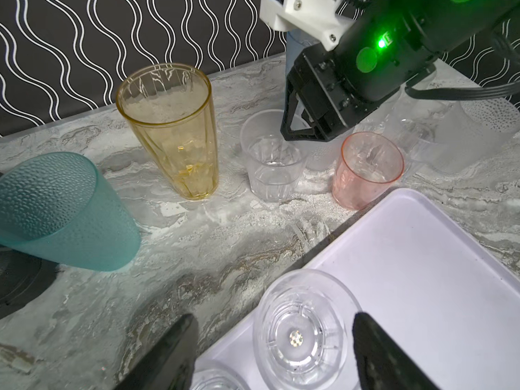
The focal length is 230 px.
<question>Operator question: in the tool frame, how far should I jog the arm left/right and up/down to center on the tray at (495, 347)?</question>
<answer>To center the tray at (495, 347) on the tool axis, the gripper moves 23.1 centimeters right and 16.2 centimeters down.</answer>
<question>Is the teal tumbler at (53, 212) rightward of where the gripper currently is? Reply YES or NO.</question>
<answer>NO</answer>
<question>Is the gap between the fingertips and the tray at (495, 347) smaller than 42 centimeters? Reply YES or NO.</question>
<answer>YES</answer>
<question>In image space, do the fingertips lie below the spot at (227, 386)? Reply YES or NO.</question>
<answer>NO.</answer>
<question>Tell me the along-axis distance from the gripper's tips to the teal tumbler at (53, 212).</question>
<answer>12.7 centimeters from the fingertips.</answer>
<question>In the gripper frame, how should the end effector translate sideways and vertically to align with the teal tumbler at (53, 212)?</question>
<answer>Move the gripper 21.1 centimeters left and 2.7 centimeters down.</answer>
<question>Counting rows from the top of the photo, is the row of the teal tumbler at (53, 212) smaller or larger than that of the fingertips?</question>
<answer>The row number is smaller for the teal tumbler at (53, 212).</answer>
